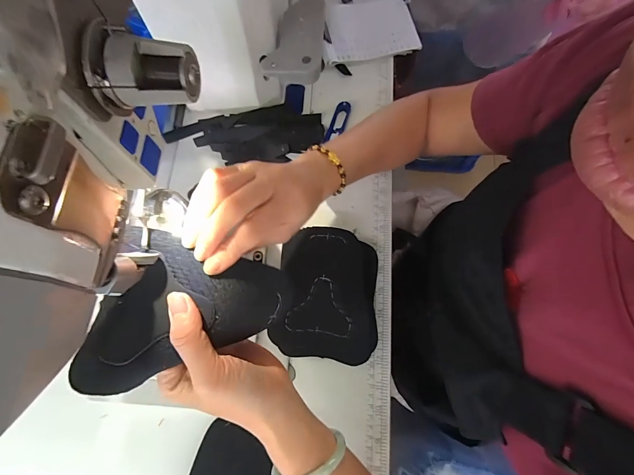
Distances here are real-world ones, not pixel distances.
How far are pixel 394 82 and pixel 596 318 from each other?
1.319 ft

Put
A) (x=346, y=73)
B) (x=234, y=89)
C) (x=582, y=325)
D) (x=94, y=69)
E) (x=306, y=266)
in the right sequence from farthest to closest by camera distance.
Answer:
(x=346, y=73)
(x=234, y=89)
(x=306, y=266)
(x=582, y=325)
(x=94, y=69)

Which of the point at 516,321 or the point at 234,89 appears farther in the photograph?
the point at 234,89

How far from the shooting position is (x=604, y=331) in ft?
0.524

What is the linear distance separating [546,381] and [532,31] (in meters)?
0.506

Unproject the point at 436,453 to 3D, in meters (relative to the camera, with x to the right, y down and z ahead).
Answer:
(0.182, 0.328, 0.489)

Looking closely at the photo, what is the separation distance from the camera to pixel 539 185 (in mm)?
228

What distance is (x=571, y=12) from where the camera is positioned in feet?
1.456

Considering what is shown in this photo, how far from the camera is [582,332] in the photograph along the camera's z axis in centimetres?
17.1

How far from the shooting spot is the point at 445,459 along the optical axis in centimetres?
47.9

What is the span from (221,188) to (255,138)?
247 mm

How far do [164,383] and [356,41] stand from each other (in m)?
0.485

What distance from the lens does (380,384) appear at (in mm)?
357

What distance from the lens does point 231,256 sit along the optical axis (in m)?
0.213

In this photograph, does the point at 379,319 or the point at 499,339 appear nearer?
the point at 499,339

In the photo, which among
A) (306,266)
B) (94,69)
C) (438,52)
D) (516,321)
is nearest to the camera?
(94,69)

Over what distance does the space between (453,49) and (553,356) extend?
69.6cm

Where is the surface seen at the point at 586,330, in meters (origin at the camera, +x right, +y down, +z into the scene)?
(0.141, 0.049, 0.169)

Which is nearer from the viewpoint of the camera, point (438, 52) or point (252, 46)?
point (252, 46)

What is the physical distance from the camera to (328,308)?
351 mm

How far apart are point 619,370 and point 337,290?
0.775ft

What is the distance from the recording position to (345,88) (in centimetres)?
46.0

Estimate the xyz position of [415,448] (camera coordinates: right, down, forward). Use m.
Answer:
(0.152, 0.328, 0.499)
